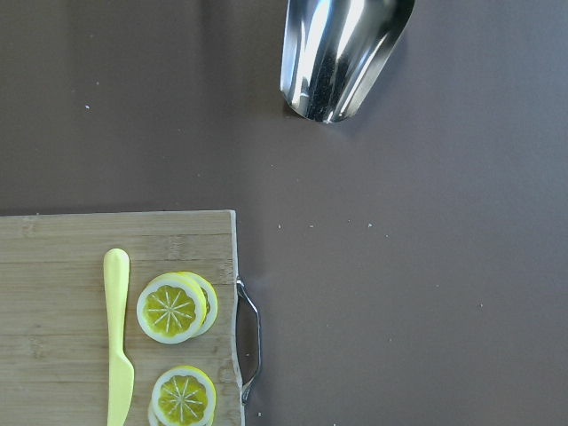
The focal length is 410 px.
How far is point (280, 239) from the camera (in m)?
0.374
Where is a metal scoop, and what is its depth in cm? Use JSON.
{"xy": [340, 42], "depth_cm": 33.7}
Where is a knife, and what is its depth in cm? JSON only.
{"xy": [117, 262], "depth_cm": 35.8}
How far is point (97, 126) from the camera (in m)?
0.377
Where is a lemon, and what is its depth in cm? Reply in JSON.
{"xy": [184, 397], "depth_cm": 36.4}
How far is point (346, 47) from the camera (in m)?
0.337
